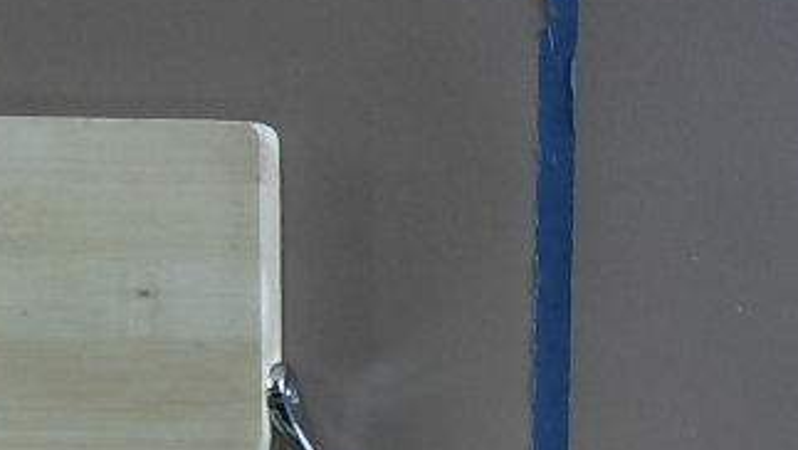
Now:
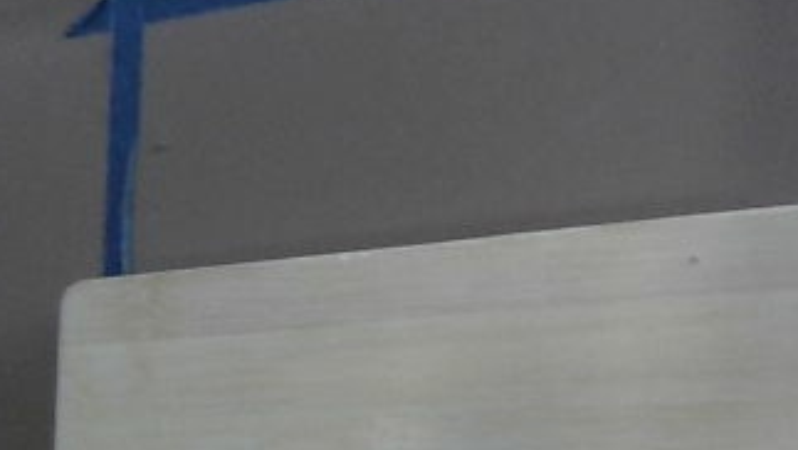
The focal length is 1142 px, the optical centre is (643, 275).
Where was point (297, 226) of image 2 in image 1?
out of view
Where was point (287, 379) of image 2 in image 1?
out of view
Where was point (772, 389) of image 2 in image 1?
out of view
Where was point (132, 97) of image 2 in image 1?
out of view
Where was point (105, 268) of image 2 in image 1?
out of view
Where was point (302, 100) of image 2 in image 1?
out of view
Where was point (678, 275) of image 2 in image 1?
out of view
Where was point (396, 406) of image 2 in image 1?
out of view
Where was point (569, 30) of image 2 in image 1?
out of view
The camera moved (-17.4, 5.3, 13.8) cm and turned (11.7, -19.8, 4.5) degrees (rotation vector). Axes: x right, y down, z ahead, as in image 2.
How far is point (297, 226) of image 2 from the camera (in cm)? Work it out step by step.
In image 1: out of view, so can't triangulate
Depth by eye ≈ 26.4 cm
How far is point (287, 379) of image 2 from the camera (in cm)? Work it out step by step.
In image 1: out of view, so can't triangulate
Depth by eye ≈ 24.7 cm
